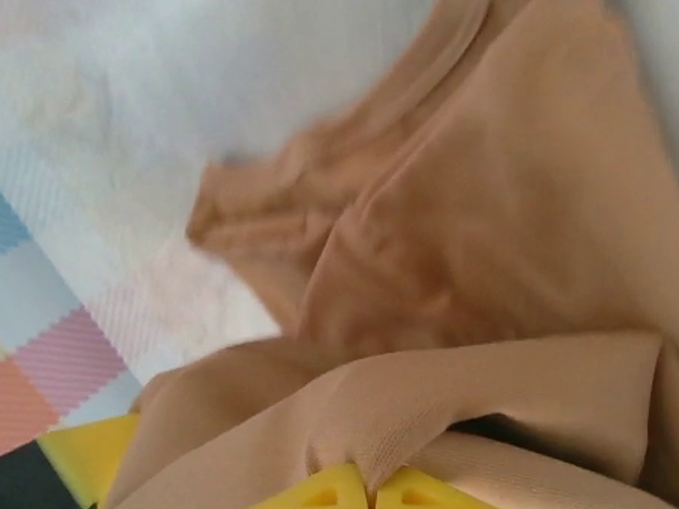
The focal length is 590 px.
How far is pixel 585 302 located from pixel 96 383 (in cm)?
61.1

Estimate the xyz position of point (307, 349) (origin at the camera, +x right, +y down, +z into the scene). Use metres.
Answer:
(-0.012, 0.036, 0.222)

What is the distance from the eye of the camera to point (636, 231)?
13.9 centimetres

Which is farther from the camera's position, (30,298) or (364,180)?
(30,298)

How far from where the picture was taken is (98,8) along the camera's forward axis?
0.261m

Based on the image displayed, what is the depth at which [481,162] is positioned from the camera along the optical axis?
0.158 m

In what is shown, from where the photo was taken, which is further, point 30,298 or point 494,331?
point 30,298

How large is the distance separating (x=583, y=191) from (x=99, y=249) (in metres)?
0.393

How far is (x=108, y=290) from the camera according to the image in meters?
0.500

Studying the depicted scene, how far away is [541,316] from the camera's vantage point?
16.8cm

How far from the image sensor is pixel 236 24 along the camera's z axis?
20.8 cm

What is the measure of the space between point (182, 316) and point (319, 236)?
0.713 feet

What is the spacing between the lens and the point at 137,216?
365mm

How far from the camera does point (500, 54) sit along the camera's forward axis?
14.0cm

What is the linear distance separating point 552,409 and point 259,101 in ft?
0.509

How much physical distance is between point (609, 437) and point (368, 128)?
0.114 meters

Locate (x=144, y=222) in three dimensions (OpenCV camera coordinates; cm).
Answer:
(-11.8, -1.9, 36.4)

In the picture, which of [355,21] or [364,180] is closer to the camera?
[355,21]

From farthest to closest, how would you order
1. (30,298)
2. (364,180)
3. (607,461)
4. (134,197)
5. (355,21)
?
(30,298) → (134,197) → (364,180) → (355,21) → (607,461)

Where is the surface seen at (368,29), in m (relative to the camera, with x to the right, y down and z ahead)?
(0.009, -0.065, 0.171)

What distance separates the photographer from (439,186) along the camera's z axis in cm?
17.2

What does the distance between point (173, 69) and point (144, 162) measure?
3.13 inches

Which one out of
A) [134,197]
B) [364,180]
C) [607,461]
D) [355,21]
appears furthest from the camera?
[134,197]
